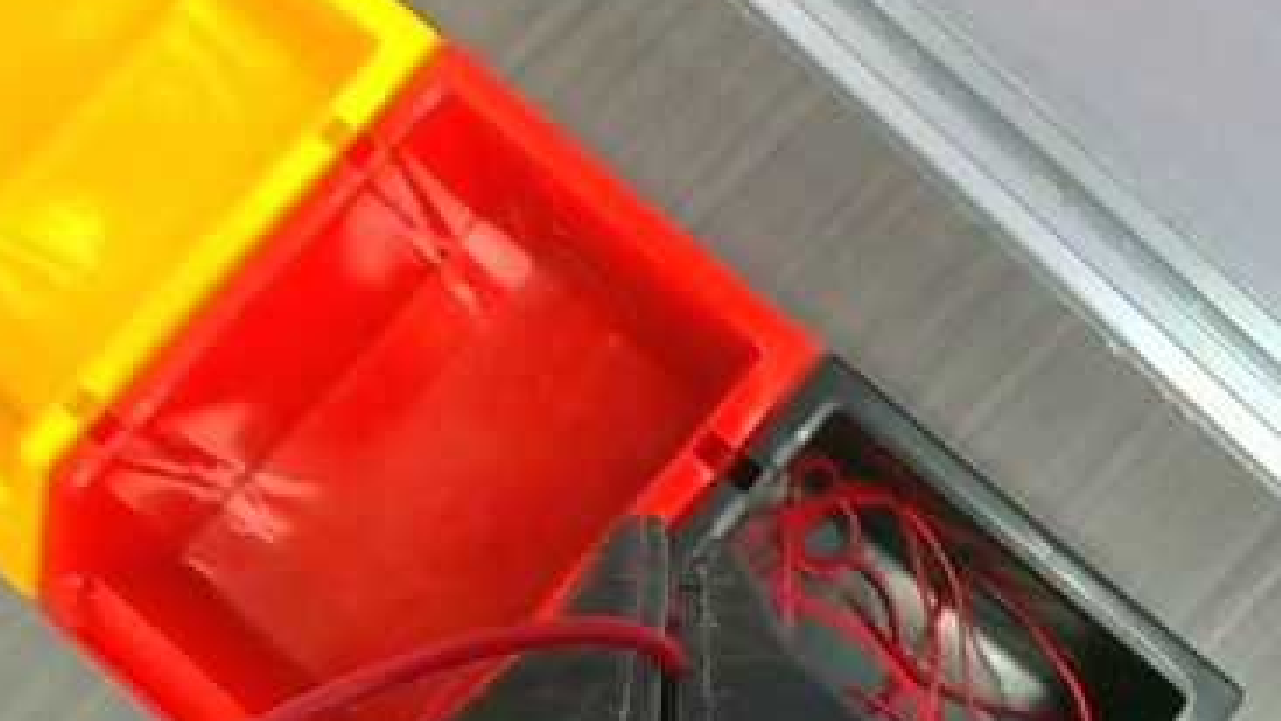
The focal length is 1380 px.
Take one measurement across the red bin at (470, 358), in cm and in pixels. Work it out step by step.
Physical size ≈ 17.7 cm
Edges: (163, 716), (638, 196)
Size in the image = √((638 − 163)² + (716 − 196)²) = 704 px
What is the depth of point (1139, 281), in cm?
41.4
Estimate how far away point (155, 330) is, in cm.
32.4
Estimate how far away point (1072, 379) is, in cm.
39.2
